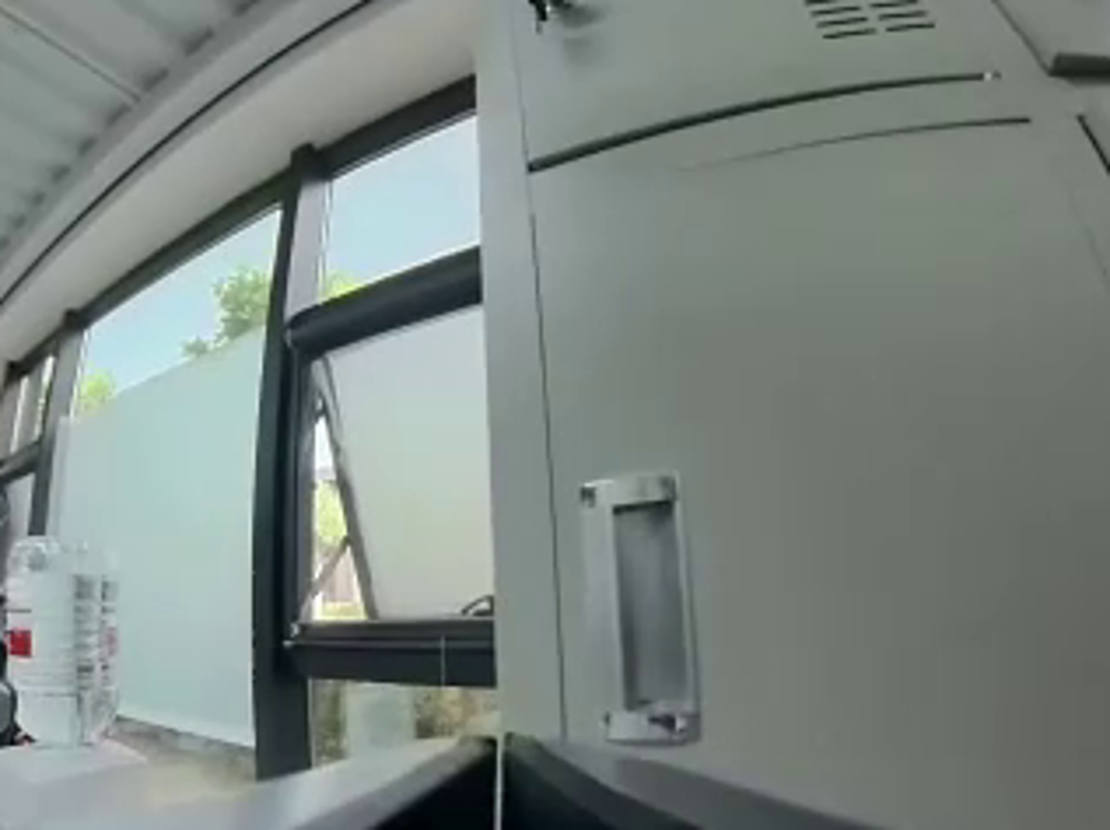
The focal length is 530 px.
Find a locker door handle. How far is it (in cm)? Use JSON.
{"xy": [639, 558], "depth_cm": 20.6}
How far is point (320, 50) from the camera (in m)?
1.15
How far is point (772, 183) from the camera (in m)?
0.21
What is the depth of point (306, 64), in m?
1.19
